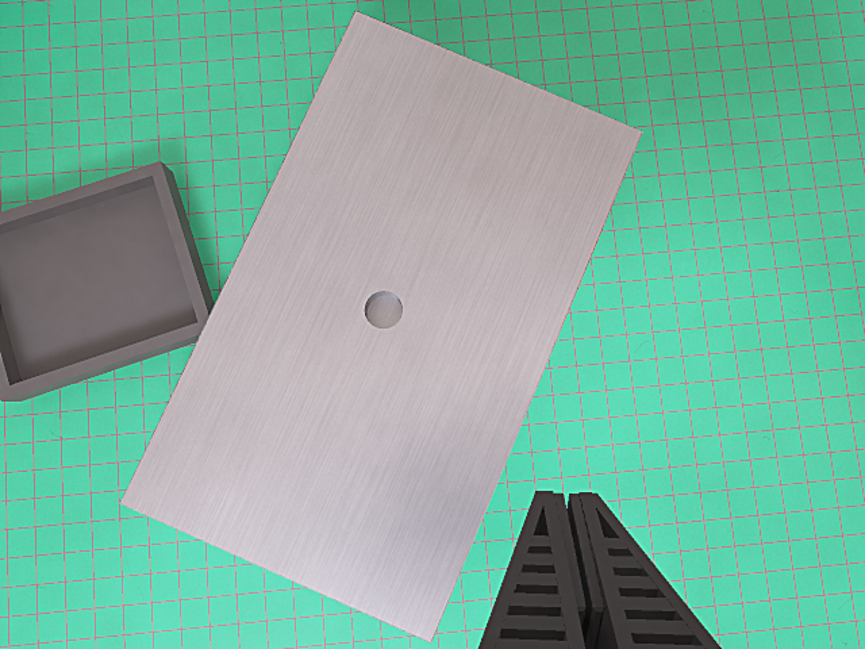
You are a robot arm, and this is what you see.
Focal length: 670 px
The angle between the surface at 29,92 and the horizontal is 0 deg.
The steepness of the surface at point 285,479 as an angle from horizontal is 0 deg.
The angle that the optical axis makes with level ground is 84 deg.
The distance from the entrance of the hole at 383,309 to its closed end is 0.010 m.
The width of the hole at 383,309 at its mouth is 0.012 m.
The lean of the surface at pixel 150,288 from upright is 90 deg.
